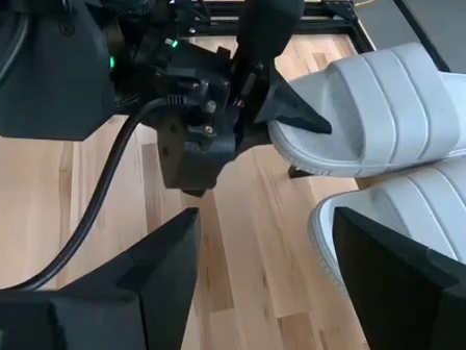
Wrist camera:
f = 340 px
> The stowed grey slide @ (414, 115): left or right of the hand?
Right
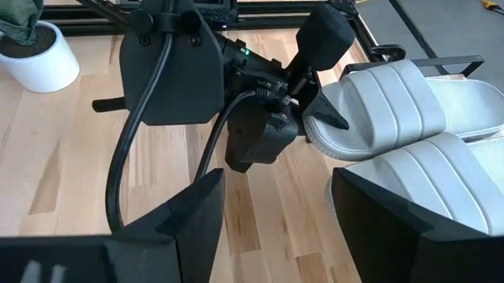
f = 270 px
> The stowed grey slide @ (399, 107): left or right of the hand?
Right
